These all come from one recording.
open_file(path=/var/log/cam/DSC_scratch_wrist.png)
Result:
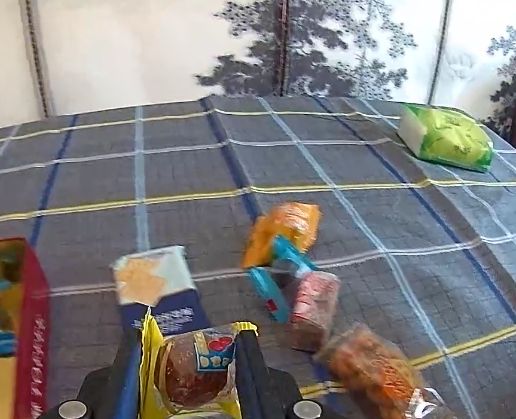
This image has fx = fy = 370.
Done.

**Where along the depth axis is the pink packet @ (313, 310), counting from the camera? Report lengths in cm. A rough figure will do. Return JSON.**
{"answer_cm": 23}

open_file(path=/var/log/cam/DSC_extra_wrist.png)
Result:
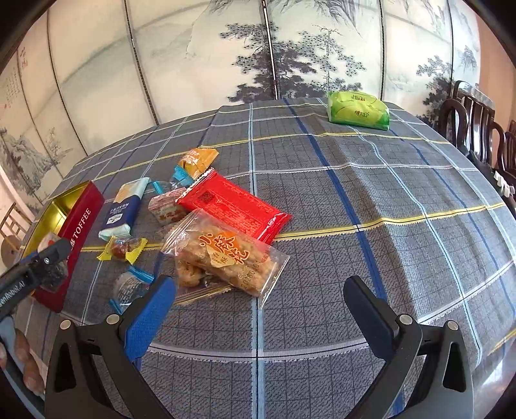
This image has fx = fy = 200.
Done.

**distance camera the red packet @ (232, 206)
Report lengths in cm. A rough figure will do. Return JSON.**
{"answer_cm": 20}

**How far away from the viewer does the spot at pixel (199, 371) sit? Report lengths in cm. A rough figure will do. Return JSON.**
{"answer_cm": 11}

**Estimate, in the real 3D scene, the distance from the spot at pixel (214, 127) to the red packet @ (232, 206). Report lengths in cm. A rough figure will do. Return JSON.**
{"answer_cm": 31}

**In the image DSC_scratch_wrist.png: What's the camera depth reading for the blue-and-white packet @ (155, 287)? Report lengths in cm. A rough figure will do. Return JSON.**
{"answer_cm": 25}

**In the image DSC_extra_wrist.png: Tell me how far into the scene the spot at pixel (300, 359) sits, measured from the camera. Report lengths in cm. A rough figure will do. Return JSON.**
{"answer_cm": 12}

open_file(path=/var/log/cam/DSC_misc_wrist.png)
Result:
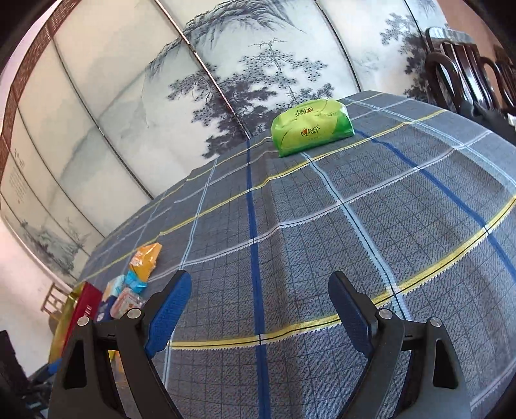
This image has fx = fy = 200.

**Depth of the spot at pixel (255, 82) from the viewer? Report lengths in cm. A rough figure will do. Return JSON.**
{"answer_cm": 55}

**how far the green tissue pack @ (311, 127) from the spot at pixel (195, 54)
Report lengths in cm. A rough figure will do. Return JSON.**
{"answer_cm": 52}

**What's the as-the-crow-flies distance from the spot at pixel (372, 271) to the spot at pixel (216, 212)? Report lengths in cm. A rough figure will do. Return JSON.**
{"answer_cm": 24}

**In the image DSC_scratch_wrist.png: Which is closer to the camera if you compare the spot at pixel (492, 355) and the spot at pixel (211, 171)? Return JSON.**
{"answer": "spot at pixel (492, 355)"}

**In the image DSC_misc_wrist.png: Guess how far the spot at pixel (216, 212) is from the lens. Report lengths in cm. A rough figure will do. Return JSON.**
{"answer_cm": 31}

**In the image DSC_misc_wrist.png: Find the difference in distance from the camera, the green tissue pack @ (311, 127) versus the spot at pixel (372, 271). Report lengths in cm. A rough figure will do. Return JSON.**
{"answer_cm": 16}

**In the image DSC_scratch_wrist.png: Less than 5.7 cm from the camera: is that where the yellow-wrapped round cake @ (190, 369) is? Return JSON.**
{"answer": false}

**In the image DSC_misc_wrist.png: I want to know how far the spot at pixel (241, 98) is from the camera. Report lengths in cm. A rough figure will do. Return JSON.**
{"answer_cm": 58}

